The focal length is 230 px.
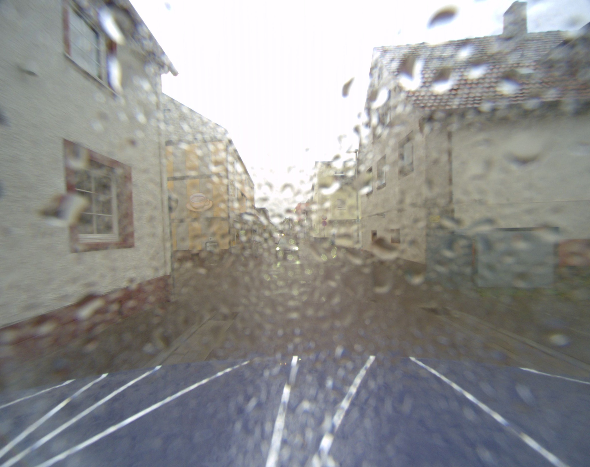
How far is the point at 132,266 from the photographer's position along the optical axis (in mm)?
4583

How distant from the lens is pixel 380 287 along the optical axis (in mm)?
7063

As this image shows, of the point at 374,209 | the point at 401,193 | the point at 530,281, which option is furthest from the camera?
the point at 374,209

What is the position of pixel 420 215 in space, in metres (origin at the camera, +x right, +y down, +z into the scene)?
(3.95, -0.57, 7.18)

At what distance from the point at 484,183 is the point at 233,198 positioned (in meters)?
15.3

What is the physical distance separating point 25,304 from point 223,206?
49.8 ft

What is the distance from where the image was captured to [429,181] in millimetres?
6977

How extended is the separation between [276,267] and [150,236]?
25.9ft

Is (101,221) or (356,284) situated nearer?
(101,221)

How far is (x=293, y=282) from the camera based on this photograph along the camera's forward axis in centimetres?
849

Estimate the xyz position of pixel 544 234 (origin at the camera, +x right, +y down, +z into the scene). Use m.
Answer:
(7.35, 0.04, 6.69)

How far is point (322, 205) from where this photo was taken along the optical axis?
3139 centimetres

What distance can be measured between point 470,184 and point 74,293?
31.2 ft

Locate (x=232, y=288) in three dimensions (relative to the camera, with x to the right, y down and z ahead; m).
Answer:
(-2.19, 1.93, 7.92)

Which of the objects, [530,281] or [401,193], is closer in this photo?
[530,281]

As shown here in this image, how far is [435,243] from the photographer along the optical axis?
658 cm

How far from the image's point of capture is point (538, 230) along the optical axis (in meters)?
6.68

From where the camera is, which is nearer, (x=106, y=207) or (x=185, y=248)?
(x=106, y=207)

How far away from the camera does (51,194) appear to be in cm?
309

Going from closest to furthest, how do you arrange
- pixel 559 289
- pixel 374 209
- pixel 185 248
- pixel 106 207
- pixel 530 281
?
pixel 106 207 → pixel 530 281 → pixel 559 289 → pixel 374 209 → pixel 185 248

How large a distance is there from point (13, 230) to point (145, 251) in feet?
7.85

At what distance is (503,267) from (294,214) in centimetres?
6379

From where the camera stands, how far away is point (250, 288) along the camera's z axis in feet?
24.8
